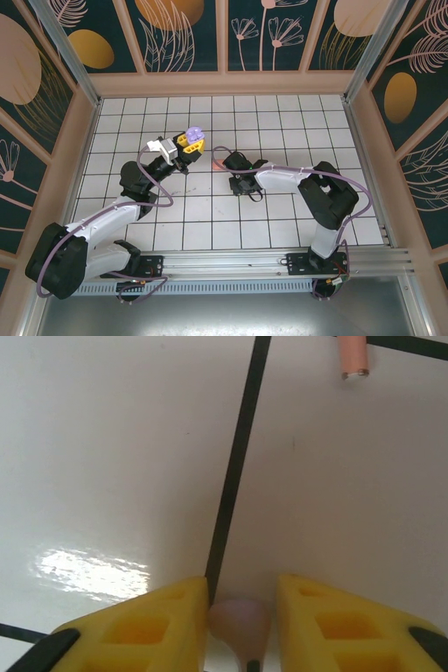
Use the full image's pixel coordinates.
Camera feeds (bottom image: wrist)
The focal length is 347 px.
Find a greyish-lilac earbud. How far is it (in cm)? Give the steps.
Location: (239, 620)
Edge pixels: (213, 635), (268, 635)
Apparent size = 268 - 213 = 55 px
True size ≈ 1.4 cm
Depth = focal length × true size / apparent size = 347 × 1.4 / 55 = 8.8 cm
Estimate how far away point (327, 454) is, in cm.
8.8
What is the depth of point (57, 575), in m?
0.096
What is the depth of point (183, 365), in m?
0.087
